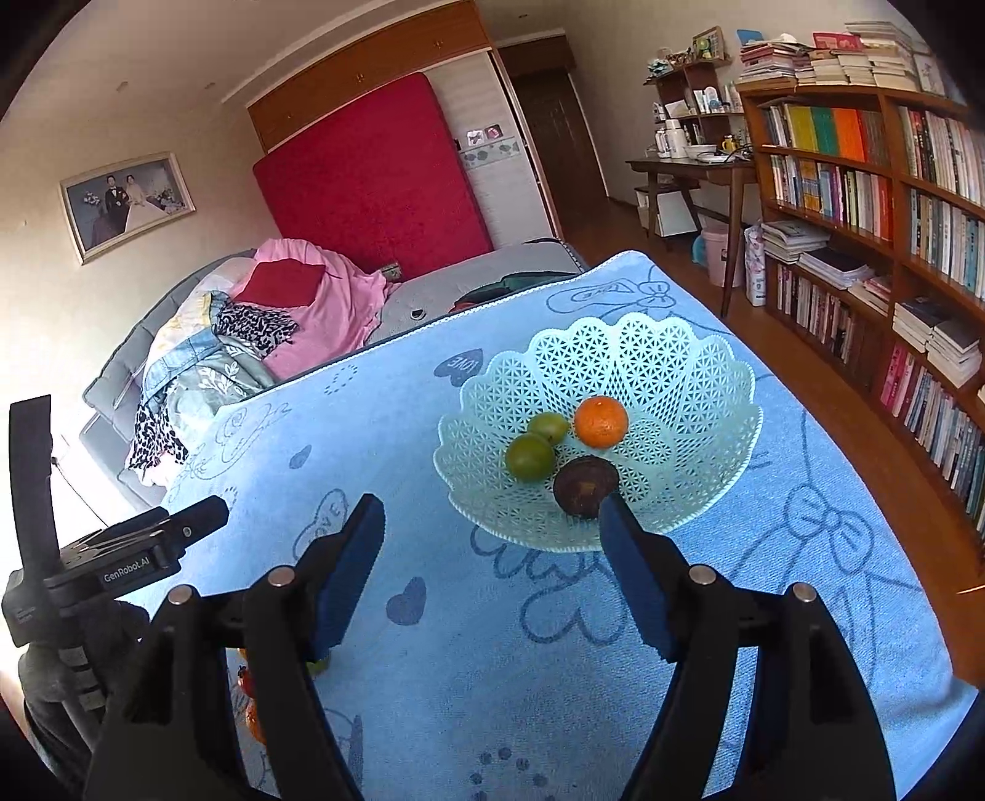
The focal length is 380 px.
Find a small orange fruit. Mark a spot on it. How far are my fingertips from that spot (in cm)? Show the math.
Where the fingertips would meet: pixel (491, 509), depth ≈ 12.9 cm
Small orange fruit: pixel (600, 418), depth ≈ 25.3 cm
Forward = object depth - fingertip depth = 25.3 - 12.9 = 12.4 cm
Right of the fingertips ≈ 7.6 cm
Down from the fingertips ≈ -2.7 cm
Distance = √(forward² + right² + down²) = √(12.4² + 7.6² + (-2.7)²) = 14.8 cm
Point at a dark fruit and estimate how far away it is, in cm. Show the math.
Location: (586, 479)
Edges: (565, 511), (603, 459)
Span in pixels = √((603 - 565)² + (511 - 459)²) = 64 px
Physical span ≈ 4.0 cm
Depth = focal length × physical span / span in pixels = 380 × 4.0 / 64 = 23.8 cm
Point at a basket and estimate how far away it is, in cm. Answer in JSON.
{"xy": [685, 393], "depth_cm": 25.9}
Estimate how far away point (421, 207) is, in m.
2.750
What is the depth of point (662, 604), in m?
0.068
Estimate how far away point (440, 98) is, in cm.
242.8
